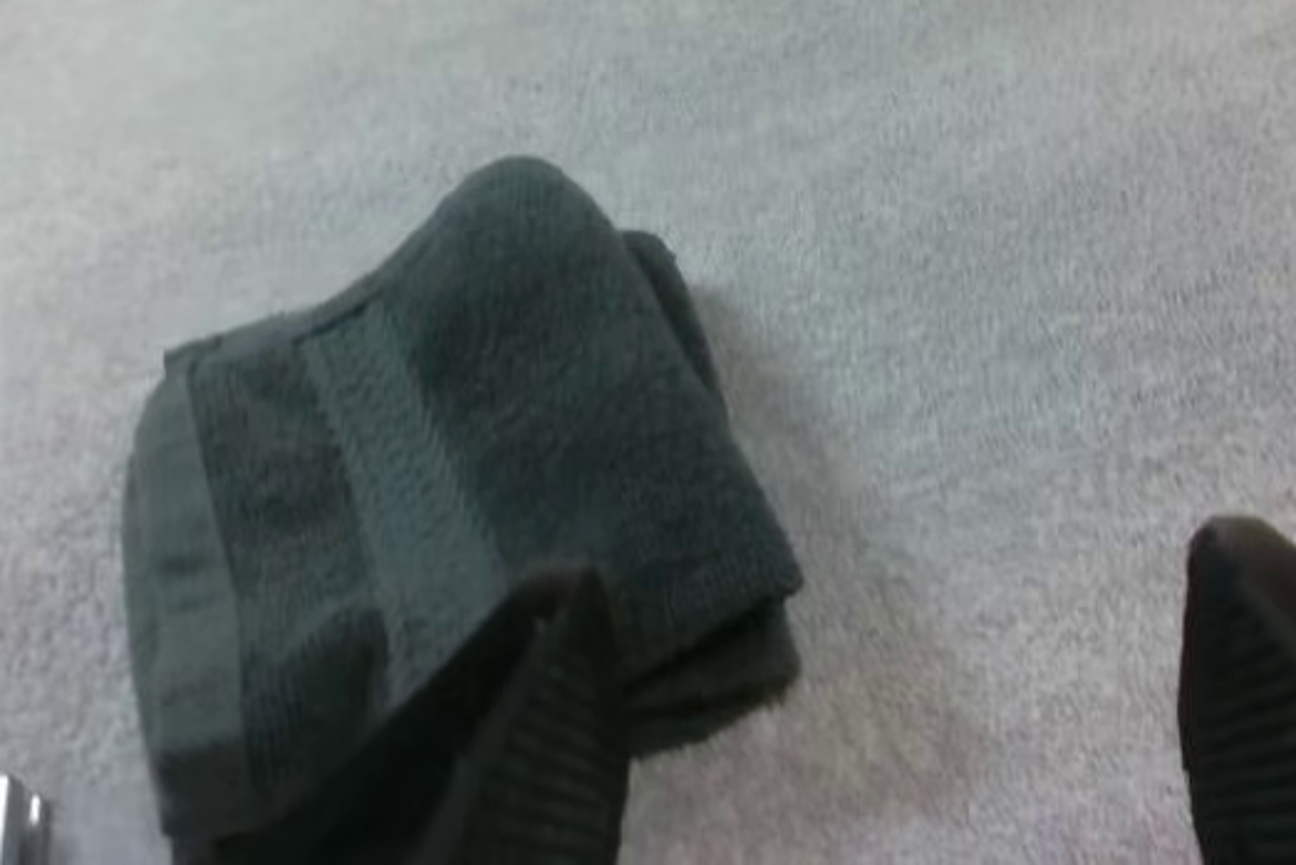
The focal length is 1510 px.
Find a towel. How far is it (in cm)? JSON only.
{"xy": [491, 420], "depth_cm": 32.6}
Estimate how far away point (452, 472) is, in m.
0.324
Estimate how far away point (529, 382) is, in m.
0.327
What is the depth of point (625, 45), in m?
0.464
